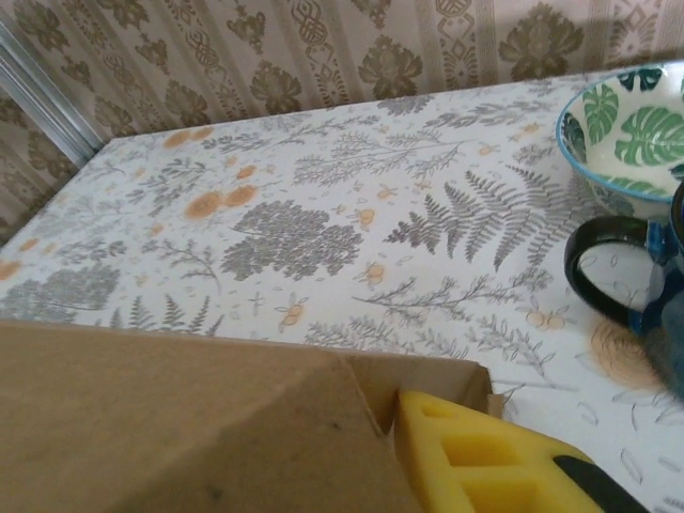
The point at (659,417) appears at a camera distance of 7.2 in.
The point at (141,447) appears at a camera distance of 1.9 in.
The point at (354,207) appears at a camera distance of 13.4 in.
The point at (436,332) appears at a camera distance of 9.6 in.
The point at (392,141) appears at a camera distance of 15.1 in.
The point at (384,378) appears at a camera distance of 3.5 in.
